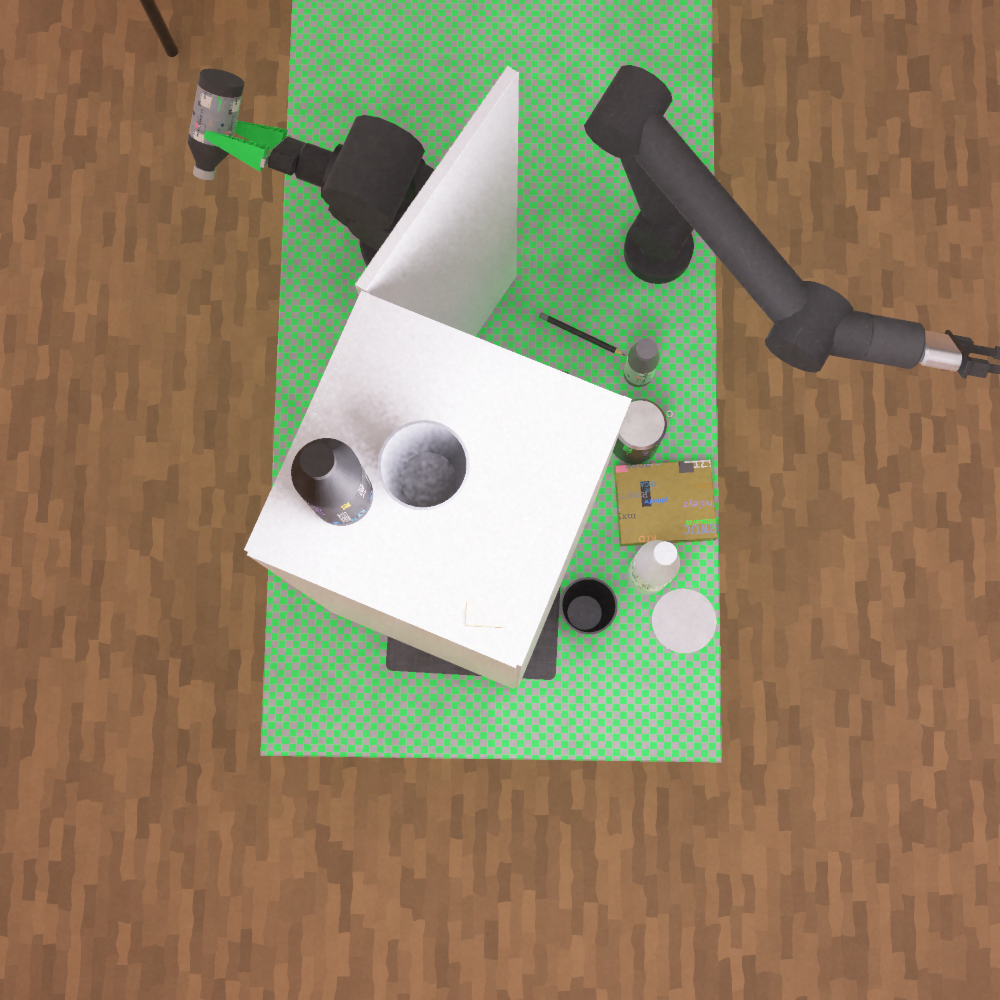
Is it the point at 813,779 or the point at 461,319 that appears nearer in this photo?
the point at 461,319

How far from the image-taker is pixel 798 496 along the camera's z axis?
2.874 metres

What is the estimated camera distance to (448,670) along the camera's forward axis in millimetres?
1981

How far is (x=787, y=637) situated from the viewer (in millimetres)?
2826

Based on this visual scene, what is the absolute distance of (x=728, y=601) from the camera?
9.314ft

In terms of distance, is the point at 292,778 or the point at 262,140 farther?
the point at 292,778

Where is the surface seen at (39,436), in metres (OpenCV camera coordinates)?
(-0.970, -0.134, 2.909)

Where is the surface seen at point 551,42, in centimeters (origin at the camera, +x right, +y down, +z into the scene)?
(8.0, -71.0, 214.2)

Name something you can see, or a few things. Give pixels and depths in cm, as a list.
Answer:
- cup (588, 605): 199.2 cm
- box (665, 502): 199.2 cm

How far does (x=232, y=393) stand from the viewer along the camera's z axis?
2.921 metres

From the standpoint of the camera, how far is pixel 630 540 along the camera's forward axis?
1.983 m

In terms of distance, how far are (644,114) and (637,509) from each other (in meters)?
0.573

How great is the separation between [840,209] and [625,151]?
1400 millimetres

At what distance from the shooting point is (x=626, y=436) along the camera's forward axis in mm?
1924

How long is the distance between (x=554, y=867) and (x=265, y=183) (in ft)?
5.146

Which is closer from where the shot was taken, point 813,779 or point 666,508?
point 666,508

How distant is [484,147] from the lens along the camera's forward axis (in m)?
1.486

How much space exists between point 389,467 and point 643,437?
26.77 inches
